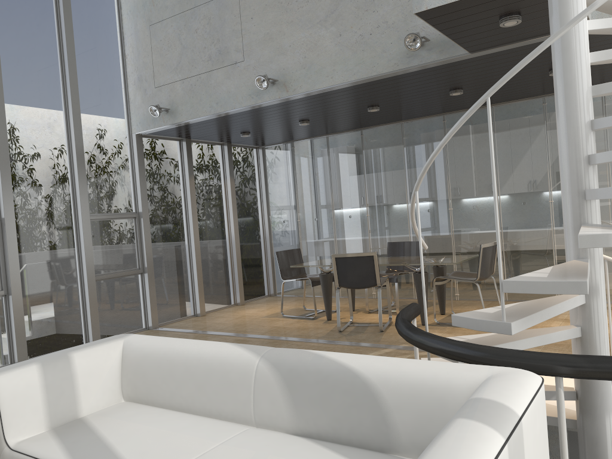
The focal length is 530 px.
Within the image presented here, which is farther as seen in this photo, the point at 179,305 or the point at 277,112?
the point at 179,305

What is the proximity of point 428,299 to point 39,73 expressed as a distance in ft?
19.6

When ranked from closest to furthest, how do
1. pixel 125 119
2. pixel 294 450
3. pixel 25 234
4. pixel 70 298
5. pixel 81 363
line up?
pixel 294 450 → pixel 81 363 → pixel 25 234 → pixel 70 298 → pixel 125 119

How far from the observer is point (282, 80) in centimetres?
579

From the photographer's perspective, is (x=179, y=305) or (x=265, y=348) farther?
(x=179, y=305)

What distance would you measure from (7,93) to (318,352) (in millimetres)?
5238

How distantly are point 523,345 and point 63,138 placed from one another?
5725mm

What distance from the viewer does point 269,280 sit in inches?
377

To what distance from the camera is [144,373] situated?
9.97 ft

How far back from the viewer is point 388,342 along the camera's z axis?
218 inches

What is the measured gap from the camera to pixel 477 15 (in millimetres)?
3751

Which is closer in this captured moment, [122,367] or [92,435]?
[92,435]

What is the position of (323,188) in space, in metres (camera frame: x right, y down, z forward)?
(0.29, -0.68, 8.84)

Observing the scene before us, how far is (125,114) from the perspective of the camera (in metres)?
7.22

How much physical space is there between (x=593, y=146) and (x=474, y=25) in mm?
1417

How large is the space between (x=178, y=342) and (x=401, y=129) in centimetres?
585

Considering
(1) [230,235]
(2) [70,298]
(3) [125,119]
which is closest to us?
(2) [70,298]

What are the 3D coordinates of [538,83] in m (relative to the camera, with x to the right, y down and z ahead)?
(2.67, -1.68, 6.09)

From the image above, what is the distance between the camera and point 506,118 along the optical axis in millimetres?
7155

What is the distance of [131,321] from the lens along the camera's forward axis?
7.13 m

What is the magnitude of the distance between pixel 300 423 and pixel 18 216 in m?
4.88

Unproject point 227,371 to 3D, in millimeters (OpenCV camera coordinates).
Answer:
(-401, 724, 2702)

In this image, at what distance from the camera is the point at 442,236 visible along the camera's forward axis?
7.72 metres
